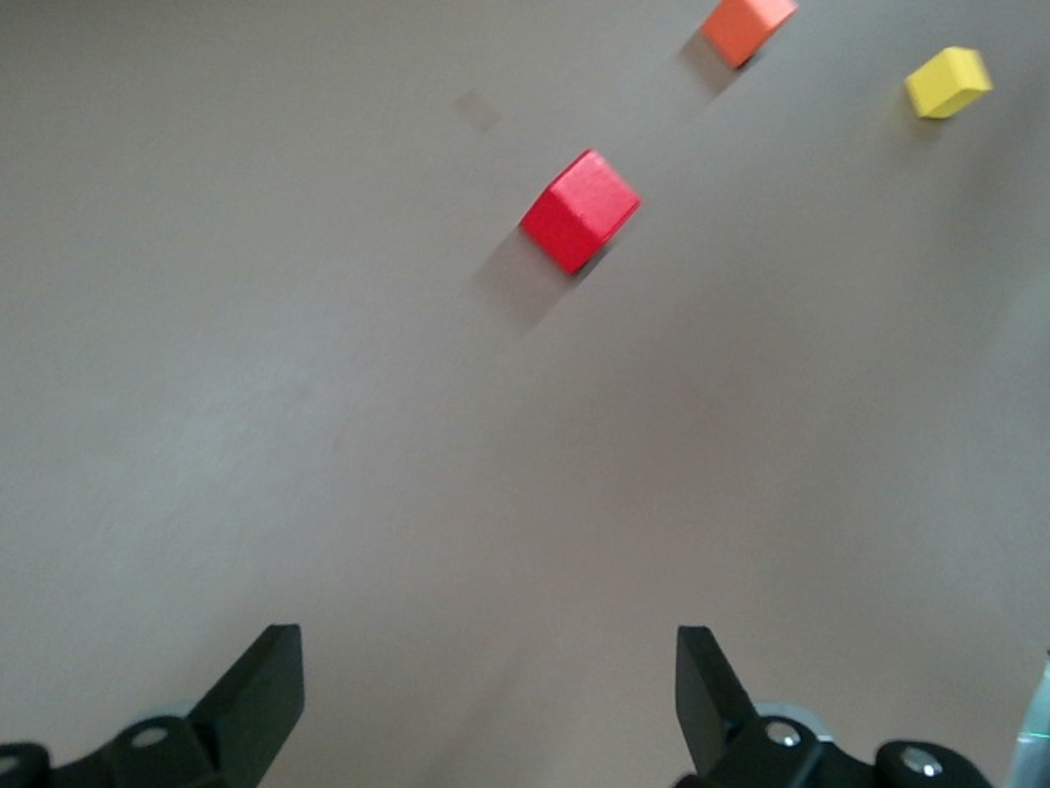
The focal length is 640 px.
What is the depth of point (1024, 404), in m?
0.629
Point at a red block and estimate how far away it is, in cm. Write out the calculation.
Pixel: (588, 201)
Opposite edges: (543, 247), (616, 174)
Size in pixels = √((616 − 543)² + (247 − 174)²) = 103 px
Real size ≈ 6.6 cm
Distance = focal length × real size ÷ size in pixels = 640 × 6.6 ÷ 103 = 41.0 cm
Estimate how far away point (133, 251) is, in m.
0.322
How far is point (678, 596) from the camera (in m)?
0.402
